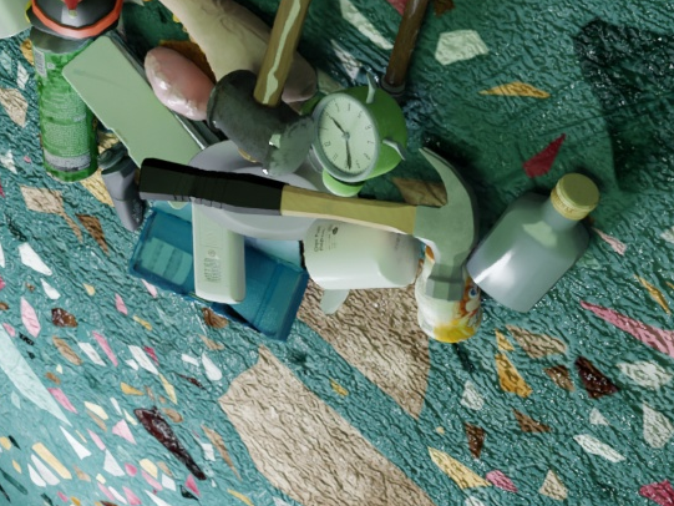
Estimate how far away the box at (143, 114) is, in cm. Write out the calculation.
Edge pixels: (80, 53), (189, 163)
Physical size across the view ~ 16.9 cm
Size in pixels = sqrt((189 - 80)**2 + (163 - 53)**2) = 155 px
Focal length ~ 1140 px
Depth = focal length * physical size / size in pixels = 1140 * 16.9 / 155 = 124.3 cm
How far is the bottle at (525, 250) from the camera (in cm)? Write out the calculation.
Edge pixels: (591, 180), (485, 293)
Physical size across the view ~ 13.4 cm
Size in pixels = sqrt((591 - 485)**2 + (293 - 180)**2) = 155 px
Depth = focal length * physical size / size in pixels = 1140 * 13.4 / 155 = 98.6 cm
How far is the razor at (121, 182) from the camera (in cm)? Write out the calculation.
Edge pixels: (108, 147), (138, 231)
Physical size across the view ~ 11.0 cm
Size in pixels = sqrt((138 - 108)**2 + (231 - 147)**2) = 89 px
Depth = focal length * physical size / size in pixels = 1140 * 11.0 / 89 = 140.9 cm
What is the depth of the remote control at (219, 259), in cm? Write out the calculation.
Edge pixels: (206, 206), (209, 302)
Physical size across the view ~ 10.6 cm
Size in pixels = sqrt((209 - 206)**2 + (302 - 206)**2) = 96 px
Depth = focal length * physical size / size in pixels = 1140 * 10.6 / 96 = 125.9 cm
